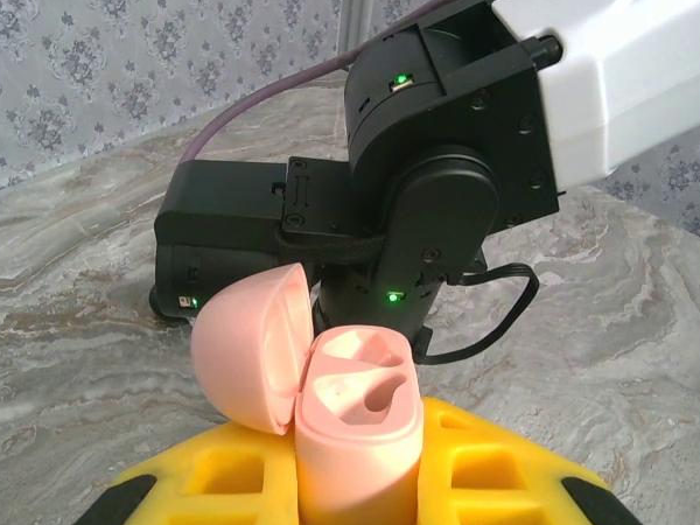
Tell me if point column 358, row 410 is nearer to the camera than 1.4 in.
No.
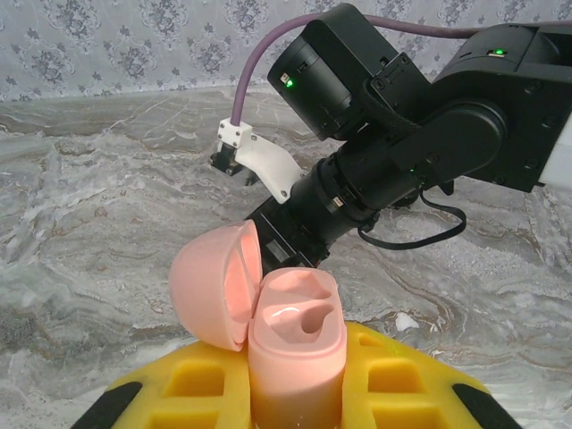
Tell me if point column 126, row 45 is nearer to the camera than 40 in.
Yes.
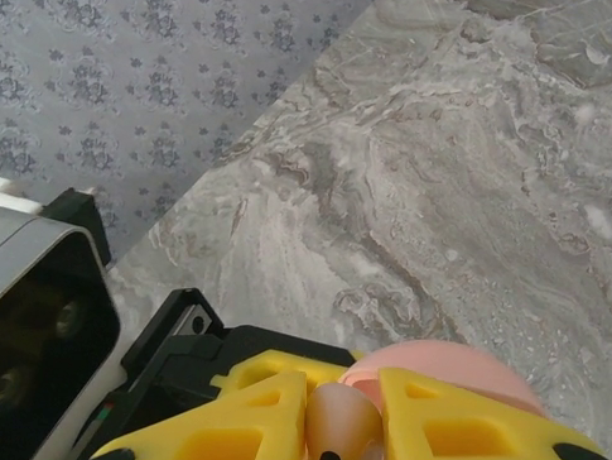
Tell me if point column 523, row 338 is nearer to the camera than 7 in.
No.
